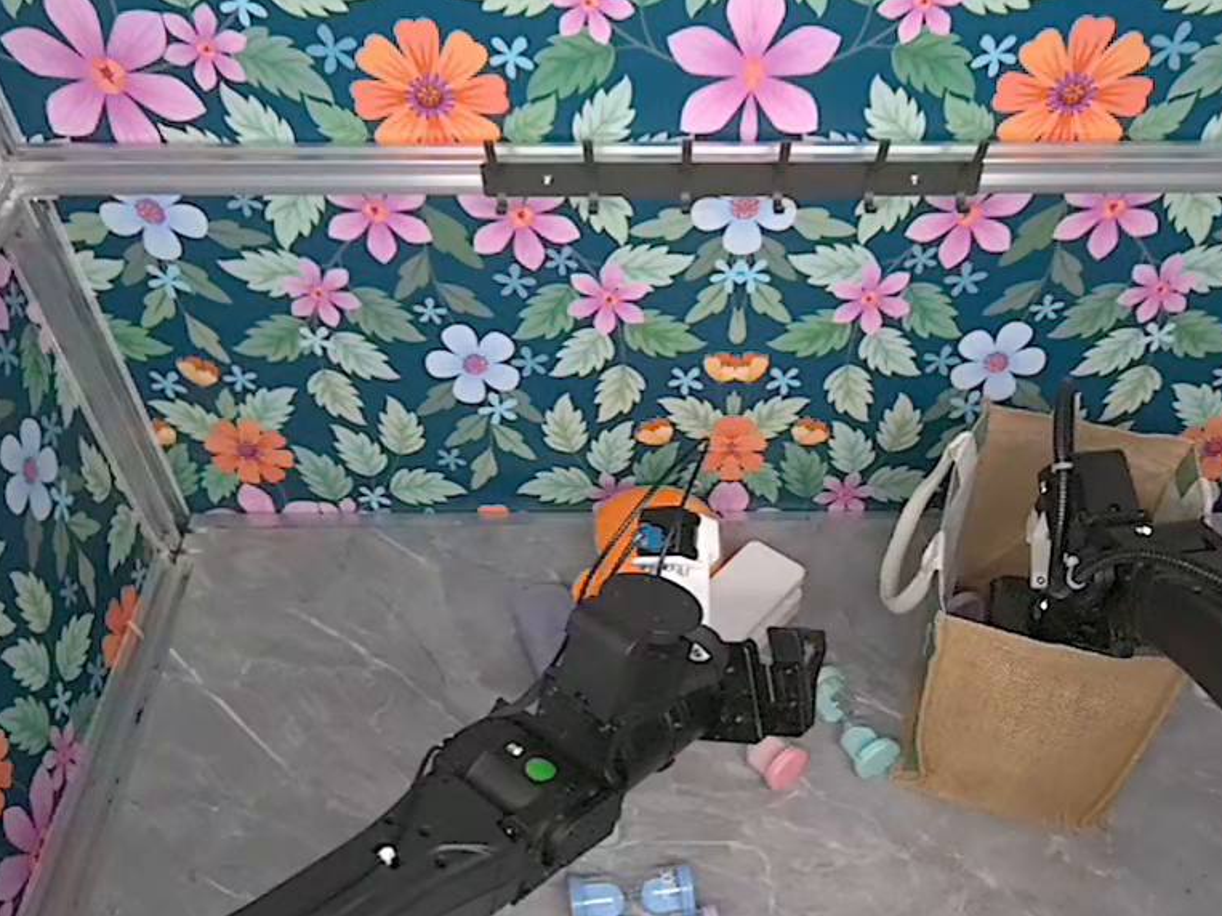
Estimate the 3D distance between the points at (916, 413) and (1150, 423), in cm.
23.6
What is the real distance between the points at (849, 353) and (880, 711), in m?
0.34
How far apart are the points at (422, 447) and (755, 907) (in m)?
0.58
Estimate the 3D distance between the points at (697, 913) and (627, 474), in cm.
49.4
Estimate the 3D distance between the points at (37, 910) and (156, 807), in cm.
13.1
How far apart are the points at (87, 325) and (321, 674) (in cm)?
37.6
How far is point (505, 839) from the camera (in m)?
0.55
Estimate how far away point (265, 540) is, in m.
1.24
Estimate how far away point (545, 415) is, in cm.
117.1
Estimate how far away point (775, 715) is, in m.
0.72
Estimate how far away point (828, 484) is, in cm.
123.4
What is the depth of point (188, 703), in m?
1.09
